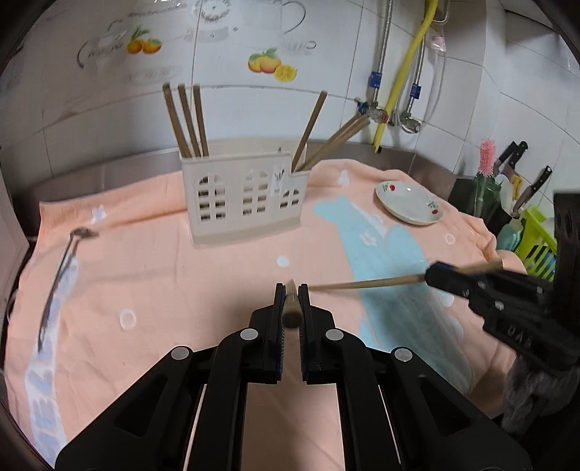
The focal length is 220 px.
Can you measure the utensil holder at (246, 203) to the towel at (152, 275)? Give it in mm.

170 mm.

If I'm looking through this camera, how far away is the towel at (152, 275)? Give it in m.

0.261 m.

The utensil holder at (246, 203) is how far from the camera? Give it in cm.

31.0 cm.

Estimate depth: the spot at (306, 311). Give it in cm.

9.5 cm.

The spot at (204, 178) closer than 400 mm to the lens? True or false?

True.

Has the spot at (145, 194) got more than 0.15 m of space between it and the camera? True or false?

True.

